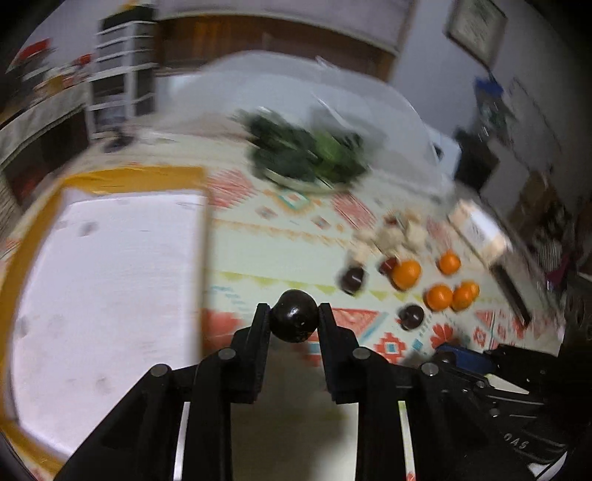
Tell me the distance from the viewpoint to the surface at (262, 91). 41 cm.
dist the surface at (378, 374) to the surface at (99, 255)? 25 cm.
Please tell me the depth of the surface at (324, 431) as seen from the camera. 13 cm.
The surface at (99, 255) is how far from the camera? 17 cm.
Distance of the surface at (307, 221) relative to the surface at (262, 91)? 35 cm.
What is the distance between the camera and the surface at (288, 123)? 48 cm.
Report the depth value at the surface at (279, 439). 12 cm.
